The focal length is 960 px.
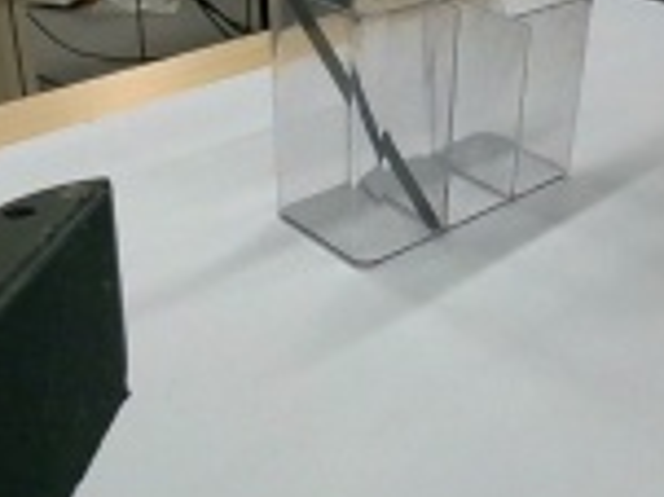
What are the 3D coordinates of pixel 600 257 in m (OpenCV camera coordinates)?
(0.108, 0.003, 0.377)

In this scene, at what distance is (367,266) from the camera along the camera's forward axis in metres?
0.37

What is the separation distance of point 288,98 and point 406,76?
0.166 feet

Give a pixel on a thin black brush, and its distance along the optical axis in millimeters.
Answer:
[327,41], 331 millimeters

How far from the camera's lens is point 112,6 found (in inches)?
93.67

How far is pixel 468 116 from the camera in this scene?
14.48 inches

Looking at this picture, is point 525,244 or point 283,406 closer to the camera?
point 283,406

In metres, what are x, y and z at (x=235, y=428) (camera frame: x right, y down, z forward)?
(-0.028, 0.054, 0.296)

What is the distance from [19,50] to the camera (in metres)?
1.75

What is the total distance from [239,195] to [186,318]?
9.1 centimetres

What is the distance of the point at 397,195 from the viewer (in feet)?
1.20

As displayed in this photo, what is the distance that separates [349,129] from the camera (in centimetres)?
34.0

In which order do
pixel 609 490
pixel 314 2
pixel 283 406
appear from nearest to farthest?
pixel 609 490 < pixel 283 406 < pixel 314 2

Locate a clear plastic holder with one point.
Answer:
(437, 94)

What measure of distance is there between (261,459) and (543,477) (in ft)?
0.27

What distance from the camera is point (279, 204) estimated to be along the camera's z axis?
0.41m

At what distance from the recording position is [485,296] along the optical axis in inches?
13.95

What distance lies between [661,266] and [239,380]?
6.78 inches

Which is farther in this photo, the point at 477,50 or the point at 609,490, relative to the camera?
the point at 477,50
